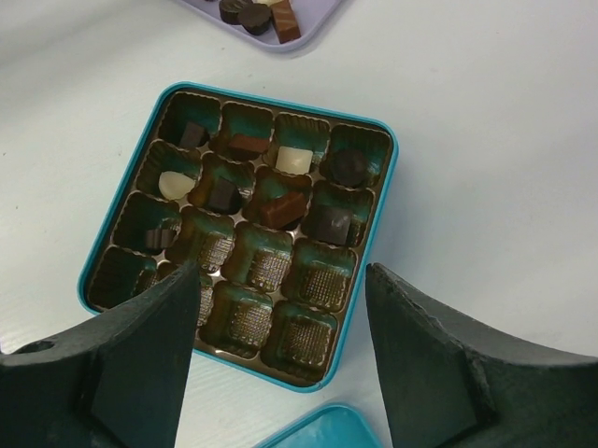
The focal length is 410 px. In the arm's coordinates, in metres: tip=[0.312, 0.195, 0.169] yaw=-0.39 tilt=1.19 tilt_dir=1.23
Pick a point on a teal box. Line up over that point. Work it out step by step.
Teal box: pixel (306, 307)
Where the gripper would land: (310, 309)
Offset right in the image ≈ -0.003 m
Offset up in the image ≈ 0.001 m
Image right, in the arm's axes = (cos(yaw), sin(yaw)) = (cos(-0.39), sin(-0.39)) = (0.925, -0.380)
Image up, in the arm's axes = (-sin(yaw), cos(yaw)) = (0.380, 0.925)
Move = offset right × image right + offset up × image up = -0.003 × (0.925, -0.380) + 0.001 × (0.380, 0.925) = (-0.002, 0.002) m
Target = tip + move = (0.312, 0.195) + (-0.002, 0.002) = (0.310, 0.197) m
Distance to move = √((-0.002)² + 0.002²) = 0.003 m
Lined up before the move (within 0.02 m)? 0.003 < 0.02, so yes
